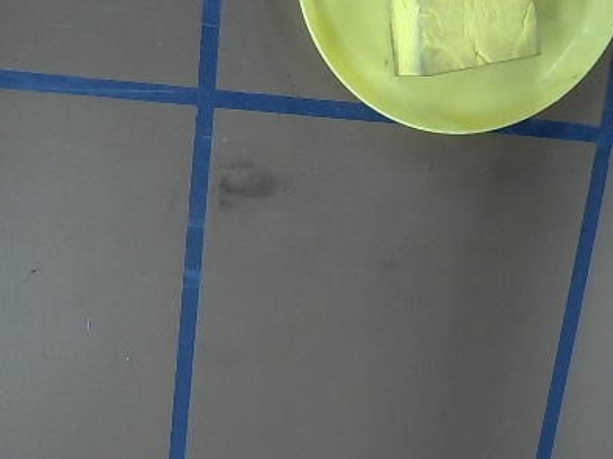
Need depth of the yellow block seen at 462,2 from the camera. Answer in centimetres. Answer in a sentence.

The range from the camera to the yellow block seen at 462,2 is 35.2 cm.

I want to know how far the yellow block seen at 462,2 is from the spot at pixel 595,247. Answer in centimetres. Answer in a sentence.

The yellow block seen at 462,2 and the spot at pixel 595,247 are 18.6 cm apart.

What distance separates the spot at pixel 64,75 from the spot at pixel 10,181, in centimetres? Answer in a sentence.

The distance from the spot at pixel 64,75 to the spot at pixel 10,181 is 6.8 cm.

How far are the spot at pixel 438,350 and the spot at pixel 32,128 from each other, in centimetres? Answer in a sentence.

The actual distance between the spot at pixel 438,350 and the spot at pixel 32,128 is close to 27.5 cm.

